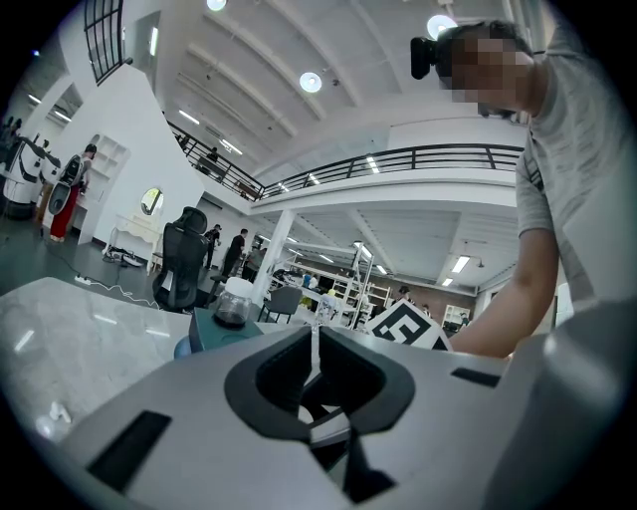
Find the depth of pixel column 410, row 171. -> 1.758 m
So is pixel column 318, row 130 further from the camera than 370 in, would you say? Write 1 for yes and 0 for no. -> 0
